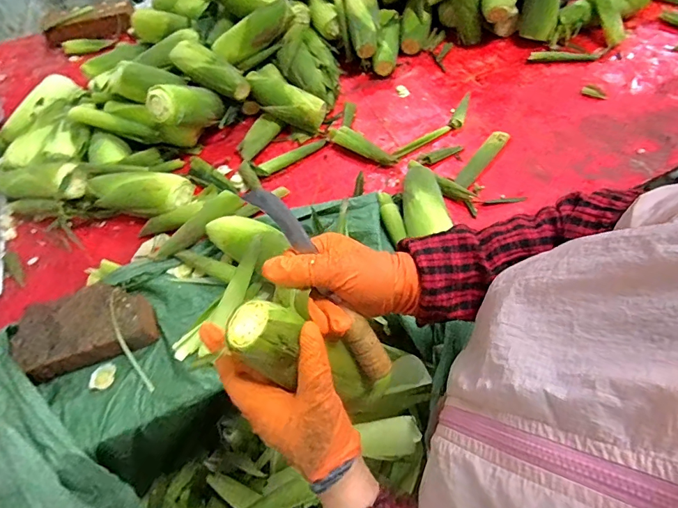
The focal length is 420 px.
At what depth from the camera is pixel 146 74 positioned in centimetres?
82.5

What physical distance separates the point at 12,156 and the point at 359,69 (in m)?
0.721

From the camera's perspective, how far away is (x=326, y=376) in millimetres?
341

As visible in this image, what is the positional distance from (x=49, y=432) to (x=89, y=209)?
0.379 m

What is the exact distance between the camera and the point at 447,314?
37.9 cm

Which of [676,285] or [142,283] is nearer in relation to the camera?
[676,285]

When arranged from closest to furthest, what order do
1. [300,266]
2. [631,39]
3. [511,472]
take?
[511,472] → [300,266] → [631,39]

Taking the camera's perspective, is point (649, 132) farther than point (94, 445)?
Yes

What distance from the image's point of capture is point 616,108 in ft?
2.466

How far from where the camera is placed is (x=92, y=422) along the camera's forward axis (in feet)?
2.043

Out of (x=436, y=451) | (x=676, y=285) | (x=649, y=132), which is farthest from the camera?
(x=649, y=132)

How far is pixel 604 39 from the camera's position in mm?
839

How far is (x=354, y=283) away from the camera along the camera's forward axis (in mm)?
350

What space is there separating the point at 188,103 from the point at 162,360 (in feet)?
1.464

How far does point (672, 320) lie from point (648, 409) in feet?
0.147

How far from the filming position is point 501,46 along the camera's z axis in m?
0.909

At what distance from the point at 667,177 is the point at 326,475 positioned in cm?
71.5

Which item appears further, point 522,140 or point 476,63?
point 476,63

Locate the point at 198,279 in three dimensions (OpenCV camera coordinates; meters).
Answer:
(-0.226, 0.038, 0.712)

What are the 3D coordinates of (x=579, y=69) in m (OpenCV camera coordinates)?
(0.505, -0.387, 0.820)

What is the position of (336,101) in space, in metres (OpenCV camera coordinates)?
(-0.004, -0.339, 0.908)

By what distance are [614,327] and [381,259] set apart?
18.6cm

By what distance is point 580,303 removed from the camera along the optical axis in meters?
0.244
